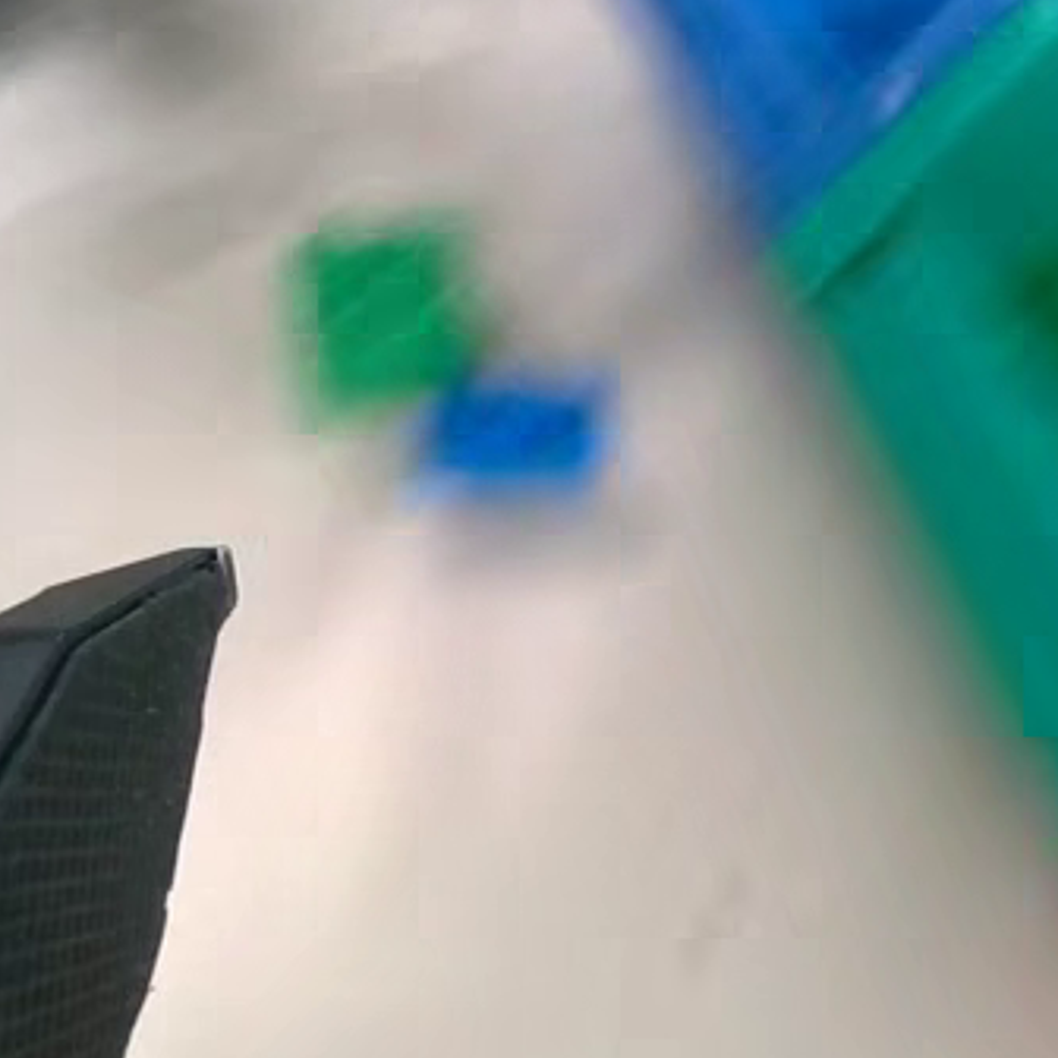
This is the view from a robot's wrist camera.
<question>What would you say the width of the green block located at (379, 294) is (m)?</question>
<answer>0.032 m</answer>
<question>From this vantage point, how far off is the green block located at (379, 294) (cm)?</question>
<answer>22.7 cm</answer>
